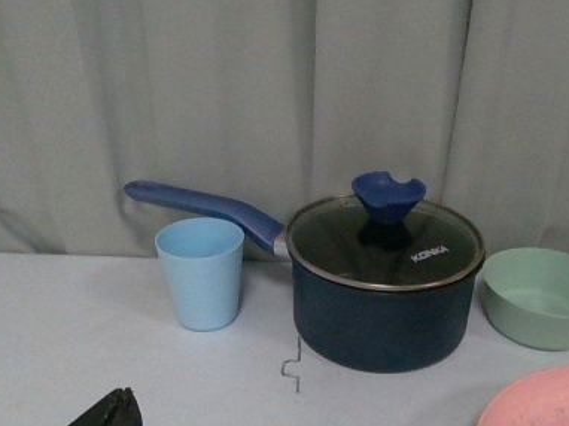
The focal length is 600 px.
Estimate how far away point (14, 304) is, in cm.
57.0
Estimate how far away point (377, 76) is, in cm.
51.2
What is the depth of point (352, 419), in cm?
45.0
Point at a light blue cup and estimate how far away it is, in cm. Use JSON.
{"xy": [194, 294], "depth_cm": 51.0}
